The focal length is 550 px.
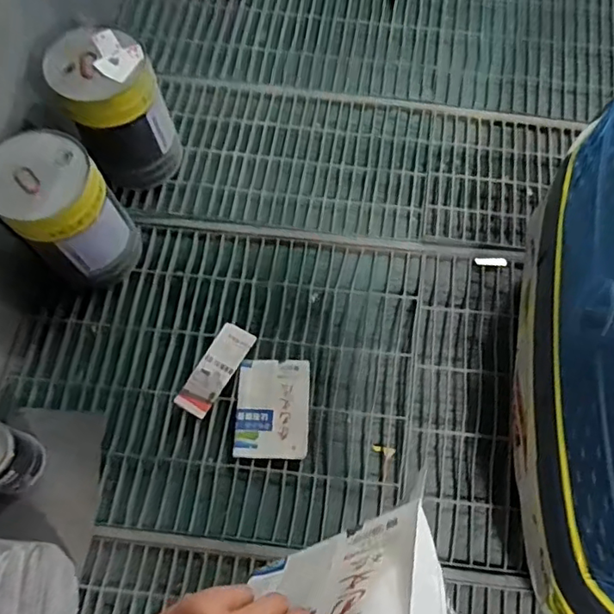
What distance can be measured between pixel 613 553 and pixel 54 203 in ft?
4.812

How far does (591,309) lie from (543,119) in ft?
3.687

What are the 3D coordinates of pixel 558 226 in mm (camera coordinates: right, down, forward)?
(514, -158, 1105)

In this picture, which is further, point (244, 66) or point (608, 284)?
point (244, 66)

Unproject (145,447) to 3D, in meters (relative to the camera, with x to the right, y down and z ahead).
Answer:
(-0.441, 0.394, 1.515)

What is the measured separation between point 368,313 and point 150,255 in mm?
699

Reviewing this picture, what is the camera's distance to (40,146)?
146.7 centimetres

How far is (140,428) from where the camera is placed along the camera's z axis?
5.066 feet

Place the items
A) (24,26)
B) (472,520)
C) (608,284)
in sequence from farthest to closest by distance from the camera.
(24,26) → (472,520) → (608,284)

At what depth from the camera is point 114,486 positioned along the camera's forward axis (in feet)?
4.779

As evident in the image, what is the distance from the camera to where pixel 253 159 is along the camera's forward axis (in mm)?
1897

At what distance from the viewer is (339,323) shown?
1654 millimetres

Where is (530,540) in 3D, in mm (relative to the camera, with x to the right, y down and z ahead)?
(466, 484, 1033)

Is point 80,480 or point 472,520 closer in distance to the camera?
point 472,520

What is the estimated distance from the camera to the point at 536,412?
3.387 ft

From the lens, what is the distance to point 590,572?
0.790m

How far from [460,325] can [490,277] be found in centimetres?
16.9

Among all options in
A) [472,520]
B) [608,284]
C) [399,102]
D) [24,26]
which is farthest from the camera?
[399,102]

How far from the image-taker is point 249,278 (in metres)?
1.709

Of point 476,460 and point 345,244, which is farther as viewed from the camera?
point 345,244

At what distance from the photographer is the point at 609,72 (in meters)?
1.862

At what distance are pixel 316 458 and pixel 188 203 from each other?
915 mm

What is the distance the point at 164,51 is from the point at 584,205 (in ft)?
5.115
